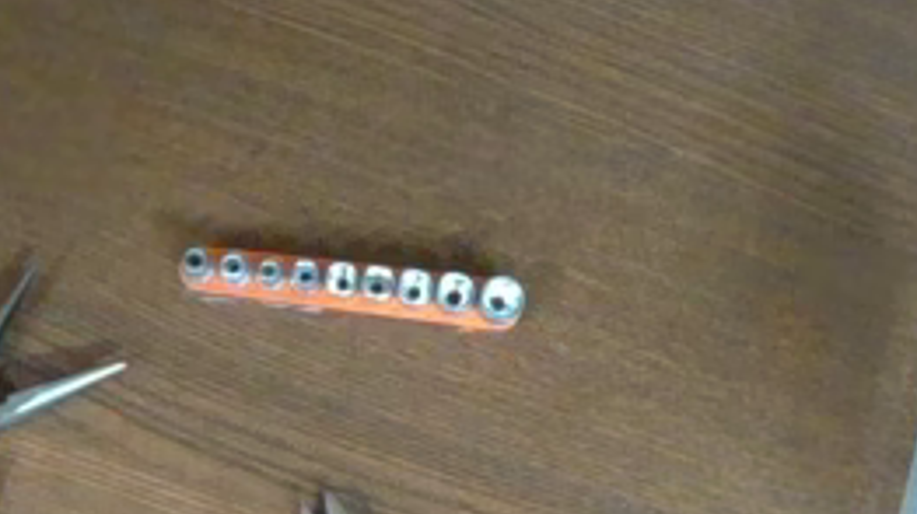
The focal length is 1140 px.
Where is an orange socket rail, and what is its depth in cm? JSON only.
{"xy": [463, 302], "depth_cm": 40.3}
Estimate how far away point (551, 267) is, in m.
0.42
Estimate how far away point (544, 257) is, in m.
0.42
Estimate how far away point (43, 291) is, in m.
0.41
